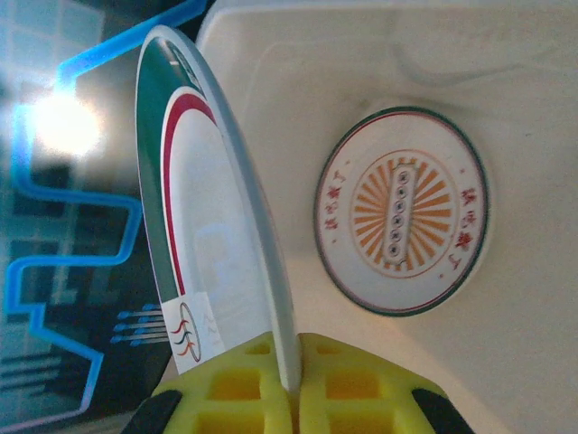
The spot at <529, 326> or the spot at <218, 151>, farther from camera?
=> The spot at <529, 326>.
Find a sunburst plate and give the pixel. Answer "none" if you can't see it.
=> <402, 210>
Compute the depth of the green-rimmed plate at pixel <199, 226> in camera coordinates. Use centimeters. A rough figure will do. Spell it out. Answer "none" if you can't see it.
=> Seventeen centimetres.
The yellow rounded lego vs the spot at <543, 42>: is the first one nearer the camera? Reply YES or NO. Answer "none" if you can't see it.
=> none
